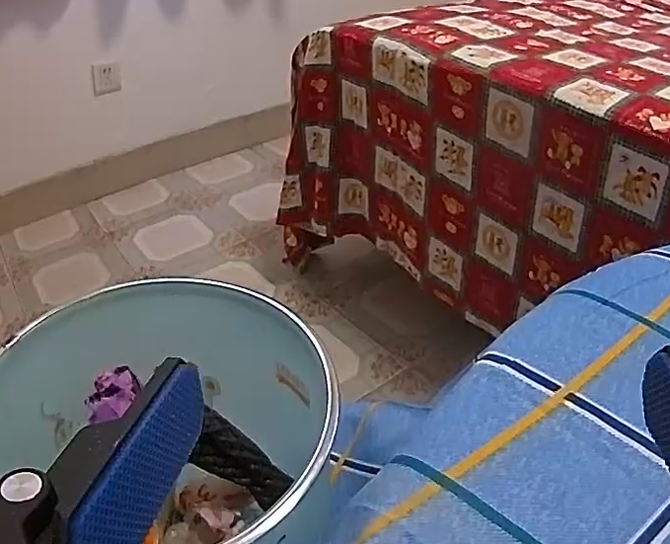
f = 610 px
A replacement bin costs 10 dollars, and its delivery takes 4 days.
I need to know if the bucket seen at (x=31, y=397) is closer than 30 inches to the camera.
yes
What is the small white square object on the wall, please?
an electrical outlet
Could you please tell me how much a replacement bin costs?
10 dollars
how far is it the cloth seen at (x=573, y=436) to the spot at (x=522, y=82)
23.6 inches
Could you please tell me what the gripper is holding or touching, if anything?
a dark, textured object
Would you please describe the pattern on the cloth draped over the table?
It has a patchwork of red and cream squares with small printed pictures.
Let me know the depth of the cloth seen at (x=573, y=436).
10.2 inches
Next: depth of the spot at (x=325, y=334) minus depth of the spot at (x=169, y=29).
-17.0 inches
